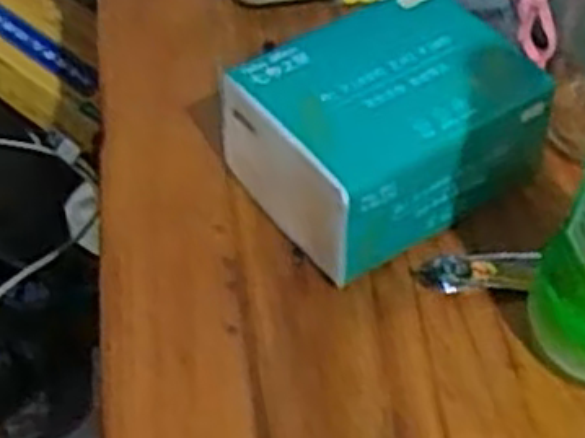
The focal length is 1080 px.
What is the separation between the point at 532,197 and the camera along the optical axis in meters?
0.524

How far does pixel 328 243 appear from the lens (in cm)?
46.7

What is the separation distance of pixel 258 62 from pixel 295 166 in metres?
0.054

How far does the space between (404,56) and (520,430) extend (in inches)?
6.52

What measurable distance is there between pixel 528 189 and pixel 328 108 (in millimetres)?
121

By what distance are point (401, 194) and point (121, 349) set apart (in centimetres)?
13.6

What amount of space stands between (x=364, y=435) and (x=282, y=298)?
0.072m

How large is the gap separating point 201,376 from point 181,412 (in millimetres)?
17

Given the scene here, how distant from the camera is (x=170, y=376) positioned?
454mm

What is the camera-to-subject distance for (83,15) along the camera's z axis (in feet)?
3.065

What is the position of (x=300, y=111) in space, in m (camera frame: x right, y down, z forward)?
(0.003, -0.046, 0.459)

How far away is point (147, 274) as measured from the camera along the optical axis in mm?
489

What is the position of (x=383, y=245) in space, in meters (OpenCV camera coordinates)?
(0.039, 0.011, 0.476)

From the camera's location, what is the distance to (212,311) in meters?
0.469

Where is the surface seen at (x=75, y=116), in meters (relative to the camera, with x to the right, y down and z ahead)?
(-0.163, -0.077, 0.803)

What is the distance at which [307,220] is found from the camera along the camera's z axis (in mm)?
477

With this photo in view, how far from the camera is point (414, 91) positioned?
0.472 m

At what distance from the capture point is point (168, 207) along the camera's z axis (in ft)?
1.679
